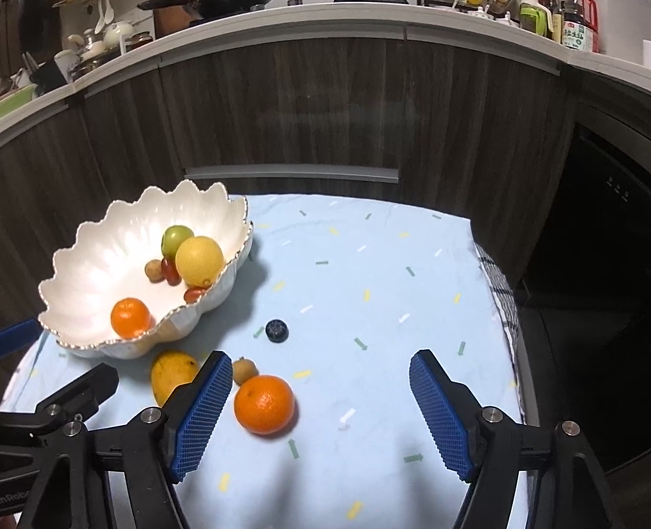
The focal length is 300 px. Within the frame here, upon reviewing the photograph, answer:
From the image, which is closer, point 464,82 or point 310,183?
point 464,82

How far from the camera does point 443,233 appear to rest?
371 millimetres

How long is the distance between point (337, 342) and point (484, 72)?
60.1 centimetres

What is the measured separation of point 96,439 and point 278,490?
0.159m

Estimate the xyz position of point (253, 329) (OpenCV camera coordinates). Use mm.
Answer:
(-71, 64, 282)

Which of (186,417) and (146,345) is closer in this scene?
(186,417)

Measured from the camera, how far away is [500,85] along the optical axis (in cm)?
46.9

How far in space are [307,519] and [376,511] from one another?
48mm

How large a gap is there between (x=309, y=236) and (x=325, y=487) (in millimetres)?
296

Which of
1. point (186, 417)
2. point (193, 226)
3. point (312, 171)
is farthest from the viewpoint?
point (312, 171)

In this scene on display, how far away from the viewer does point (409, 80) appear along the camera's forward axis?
1.694 feet

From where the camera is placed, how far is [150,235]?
38.4 cm

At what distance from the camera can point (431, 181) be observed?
2.178 ft

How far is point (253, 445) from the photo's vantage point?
0.640ft

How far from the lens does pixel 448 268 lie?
0.328 metres

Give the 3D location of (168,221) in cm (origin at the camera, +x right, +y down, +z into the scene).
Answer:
(-22.8, -6.4, 39.1)

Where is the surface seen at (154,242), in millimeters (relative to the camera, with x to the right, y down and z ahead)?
(-247, -33, 383)

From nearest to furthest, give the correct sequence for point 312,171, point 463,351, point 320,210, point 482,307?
point 463,351 → point 482,307 → point 320,210 → point 312,171

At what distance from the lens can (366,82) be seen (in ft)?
1.772

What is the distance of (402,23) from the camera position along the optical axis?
1.425 feet

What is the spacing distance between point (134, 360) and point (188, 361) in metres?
0.084

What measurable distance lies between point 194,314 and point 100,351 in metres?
0.097

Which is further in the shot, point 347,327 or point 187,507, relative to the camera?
point 347,327
